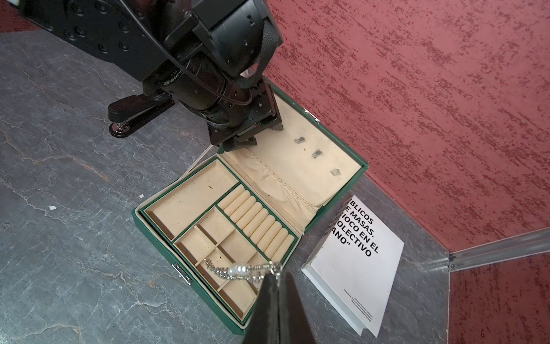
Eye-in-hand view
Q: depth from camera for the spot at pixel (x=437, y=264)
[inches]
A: 22.4 inches.
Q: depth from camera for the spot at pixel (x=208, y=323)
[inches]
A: 12.7 inches.
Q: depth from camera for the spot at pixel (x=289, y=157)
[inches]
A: 15.1 inches.
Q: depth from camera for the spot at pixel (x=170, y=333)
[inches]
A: 11.8 inches.
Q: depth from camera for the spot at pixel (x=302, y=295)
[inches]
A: 15.6 inches.
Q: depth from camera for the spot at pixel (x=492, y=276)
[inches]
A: 21.2 inches.
